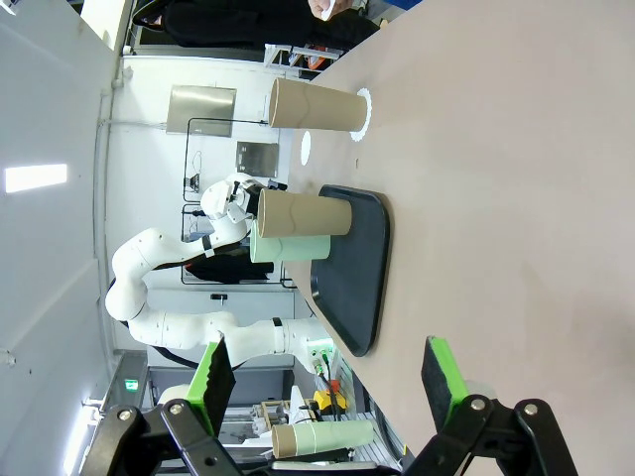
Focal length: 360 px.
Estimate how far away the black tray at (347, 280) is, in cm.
64.0
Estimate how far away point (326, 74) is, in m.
0.796
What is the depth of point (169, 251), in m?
1.005
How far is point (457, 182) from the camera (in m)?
0.357
